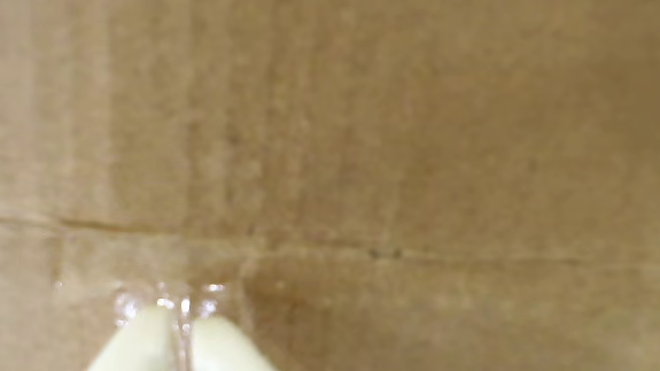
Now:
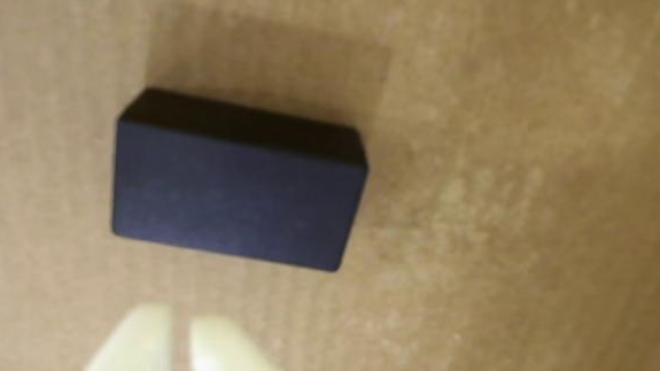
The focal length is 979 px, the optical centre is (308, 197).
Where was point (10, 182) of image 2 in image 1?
out of view
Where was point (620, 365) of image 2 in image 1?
out of view
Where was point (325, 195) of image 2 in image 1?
out of view
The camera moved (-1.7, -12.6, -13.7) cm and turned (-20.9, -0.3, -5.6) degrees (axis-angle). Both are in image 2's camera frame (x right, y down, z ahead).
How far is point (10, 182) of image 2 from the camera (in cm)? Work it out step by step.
Same point in image 1: out of view, so can't triangulate
Estimated depth ≈ 15.3 cm
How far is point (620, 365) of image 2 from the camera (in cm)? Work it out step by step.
Same point in image 1: out of view, so can't triangulate
Estimated depth ≈ 18.8 cm
